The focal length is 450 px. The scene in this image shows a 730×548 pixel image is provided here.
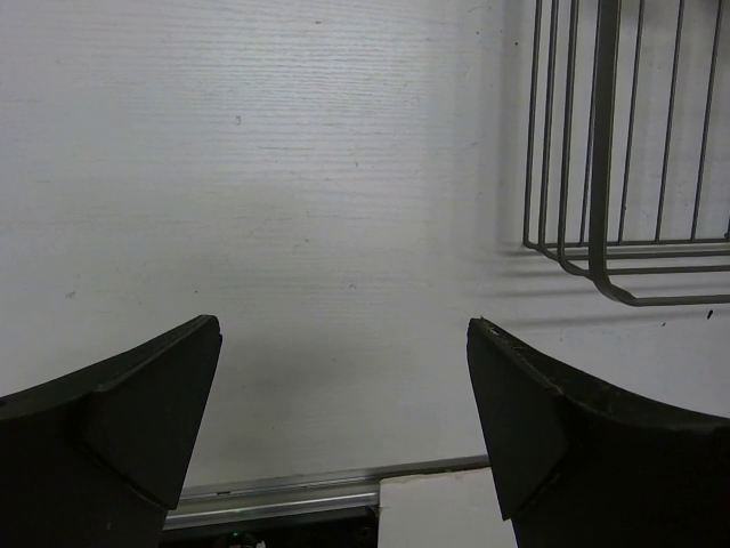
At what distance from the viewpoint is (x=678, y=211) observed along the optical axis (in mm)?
334

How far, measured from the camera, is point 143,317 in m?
0.27

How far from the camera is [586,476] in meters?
0.07

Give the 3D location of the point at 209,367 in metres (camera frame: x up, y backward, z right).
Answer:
(-0.028, -0.143, -0.047)

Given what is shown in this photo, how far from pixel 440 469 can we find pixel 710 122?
0.32 m

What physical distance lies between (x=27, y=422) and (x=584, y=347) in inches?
13.91

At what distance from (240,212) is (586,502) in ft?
0.79

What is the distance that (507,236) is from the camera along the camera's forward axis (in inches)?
12.21

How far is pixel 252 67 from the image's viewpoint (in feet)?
0.85

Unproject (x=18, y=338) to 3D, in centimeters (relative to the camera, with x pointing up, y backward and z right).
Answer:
(-3.5, -26.1, -19.9)

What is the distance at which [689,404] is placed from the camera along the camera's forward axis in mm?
369

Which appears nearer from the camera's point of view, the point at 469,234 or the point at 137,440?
the point at 137,440

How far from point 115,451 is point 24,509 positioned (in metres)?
0.02

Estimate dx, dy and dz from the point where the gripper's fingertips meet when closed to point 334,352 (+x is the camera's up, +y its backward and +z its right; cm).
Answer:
(-3.3, -15.1, -0.9)

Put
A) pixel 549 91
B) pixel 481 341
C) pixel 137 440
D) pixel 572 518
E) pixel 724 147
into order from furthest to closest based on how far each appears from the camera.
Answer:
pixel 724 147, pixel 549 91, pixel 481 341, pixel 137 440, pixel 572 518

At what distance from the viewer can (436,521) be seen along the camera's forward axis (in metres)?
0.33

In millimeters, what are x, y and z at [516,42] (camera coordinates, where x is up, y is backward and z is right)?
(153, -288, 104)

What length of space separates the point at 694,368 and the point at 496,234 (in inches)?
8.46

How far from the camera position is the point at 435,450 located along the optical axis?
32.8cm

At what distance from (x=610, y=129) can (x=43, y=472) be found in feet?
0.71

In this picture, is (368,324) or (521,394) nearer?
(521,394)

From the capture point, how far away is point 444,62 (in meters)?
0.28

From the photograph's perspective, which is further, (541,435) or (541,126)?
(541,126)

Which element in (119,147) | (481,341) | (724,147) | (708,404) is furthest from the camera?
(708,404)

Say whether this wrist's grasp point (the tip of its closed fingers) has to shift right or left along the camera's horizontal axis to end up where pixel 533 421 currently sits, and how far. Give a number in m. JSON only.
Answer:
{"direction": "right", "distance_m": 0.042}

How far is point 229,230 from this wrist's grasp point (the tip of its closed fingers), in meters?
0.15

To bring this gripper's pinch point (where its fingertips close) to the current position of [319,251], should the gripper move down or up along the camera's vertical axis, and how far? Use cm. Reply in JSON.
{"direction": "up", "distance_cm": 3.4}
